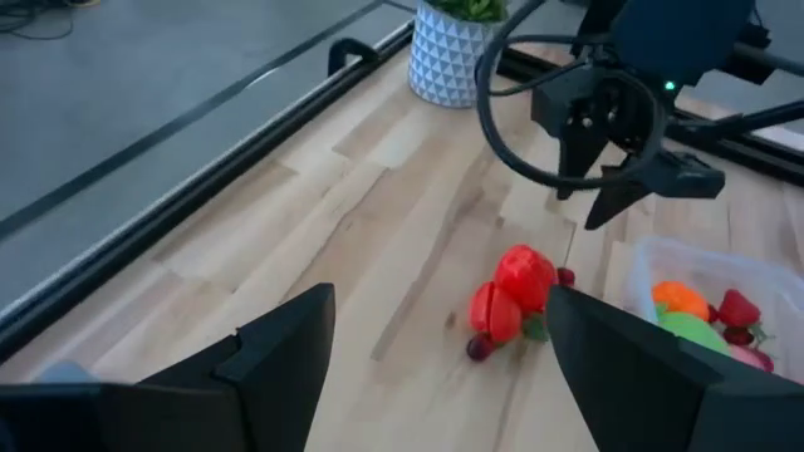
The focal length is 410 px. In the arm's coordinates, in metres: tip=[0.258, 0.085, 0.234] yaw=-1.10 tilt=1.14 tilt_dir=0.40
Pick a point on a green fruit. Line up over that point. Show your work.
Green fruit: pixel (699, 330)
Spot straight below the gripper: below the image
Offset right in the image ≈ 0.256 m
Offset up in the image ≈ 0.111 m
Image right, in the arm's axes = (cos(yaw), sin(yaw)) = (cos(-1.10), sin(-1.10)) = (0.454, -0.891)
Image up, in the arm's axes = (-sin(yaw), cos(yaw)) = (0.891, 0.454)
Move = offset right * image right + offset up * image up = 0.256 * (0.454, -0.891) + 0.111 * (0.891, 0.454) = (0.215, -0.178) m
Goal = tip + move = (0.258, 0.085) + (0.215, -0.178) = (0.473, -0.093) m
Length of the move = sqrt(0.215^2 + (-0.178)^2) = 0.279 m
Lined up before the move (within 0.02 m)? 0.279 >= 0.02, so no
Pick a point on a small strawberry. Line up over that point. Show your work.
Small strawberry: pixel (738, 337)
Spot straight below the gripper: below the image
Offset right in the image ≈ 0.328 m
Offset up in the image ≈ 0.128 m
Image right, in the arm's axes = (cos(yaw), sin(yaw)) = (cos(-1.10), sin(-1.10)) = (0.454, -0.891)
Image up, in the arm's axes = (-sin(yaw), cos(yaw)) = (0.891, 0.454)
Move = offset right * image right + offset up * image up = 0.328 * (0.454, -0.891) + 0.128 * (0.891, 0.454) = (0.263, -0.234) m
Goal = tip + move = (0.258, 0.085) + (0.263, -0.234) = (0.521, -0.149) m
Length of the move = sqrt(0.263^2 + (-0.234)^2) = 0.352 m
Lined up before the move (within 0.02 m)? 0.352 >= 0.02, so no
